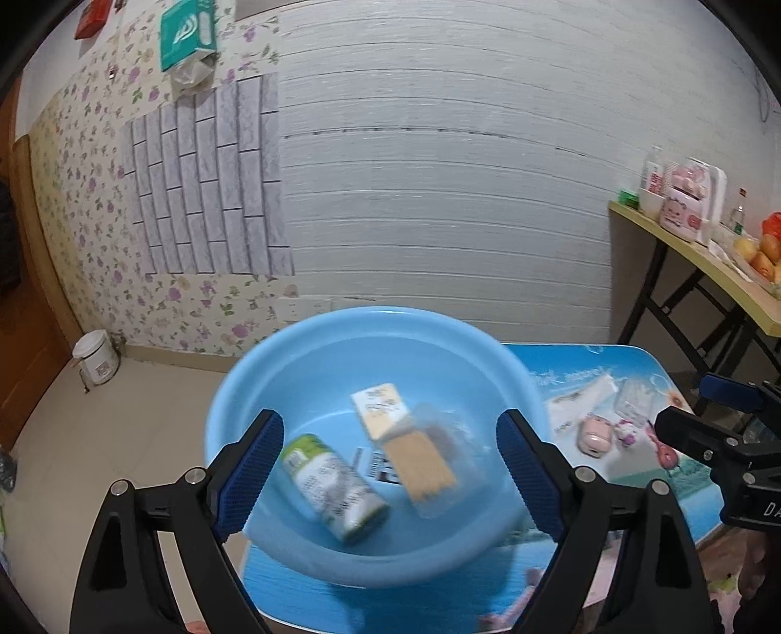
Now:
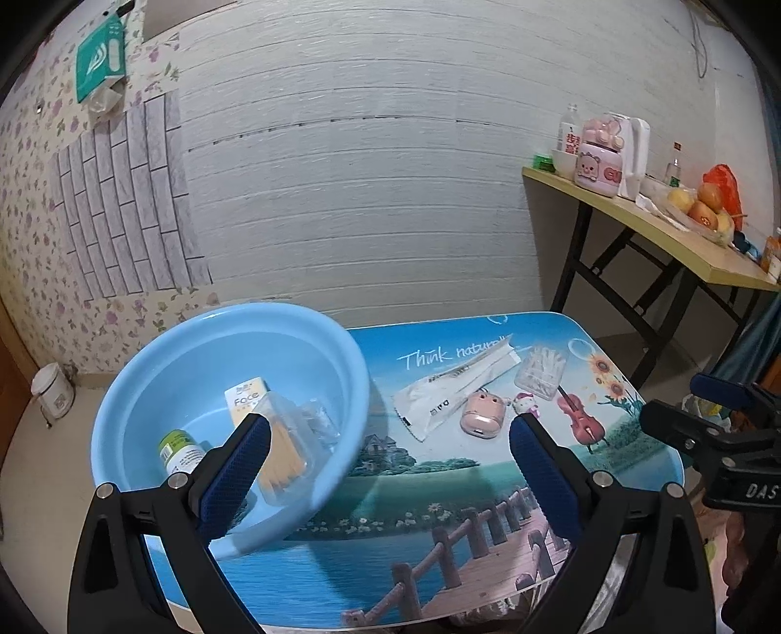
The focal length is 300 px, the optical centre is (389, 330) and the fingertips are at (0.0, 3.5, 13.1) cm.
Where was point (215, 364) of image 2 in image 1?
[341, 364]
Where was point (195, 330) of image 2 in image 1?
[324, 327]
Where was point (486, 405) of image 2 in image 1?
[601, 428]
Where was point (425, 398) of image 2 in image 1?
[552, 417]
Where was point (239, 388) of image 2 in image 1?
[370, 393]
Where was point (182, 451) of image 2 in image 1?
[319, 459]
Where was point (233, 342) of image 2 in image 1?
[367, 344]
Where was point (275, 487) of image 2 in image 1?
[427, 498]
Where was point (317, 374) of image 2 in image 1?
[462, 387]
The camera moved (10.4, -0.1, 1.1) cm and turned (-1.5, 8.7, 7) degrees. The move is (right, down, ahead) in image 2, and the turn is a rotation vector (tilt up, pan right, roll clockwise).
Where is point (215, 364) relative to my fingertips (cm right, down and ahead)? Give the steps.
Match in image 1: (341, 364)
Lens distortion: too large to triangulate
Depth by eye ≈ 29.2 cm
Right of the camera ≈ -19.5 cm
Down from the camera ≈ 3.7 cm
Offset = (right, down, depth) - fingertips = (-19.5, 3.7, 29.2) - (0.0, 3.5, 13.1) = (-19.5, 0.2, 16.1) cm
Would the fingertips close on that exact spot? no
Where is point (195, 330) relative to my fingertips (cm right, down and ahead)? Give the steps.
Match in image 1: (324, 327)
Lens distortion: too large to triangulate
Depth by eye ≈ 27.8 cm
Right of the camera ≈ -21.1 cm
Down from the camera ≈ 0.0 cm
Offset = (right, down, depth) - fingertips = (-21.1, 0.0, 27.8) - (0.0, 3.5, 13.1) = (-21.1, -3.5, 14.7) cm
Would the fingertips close on that exact spot? no
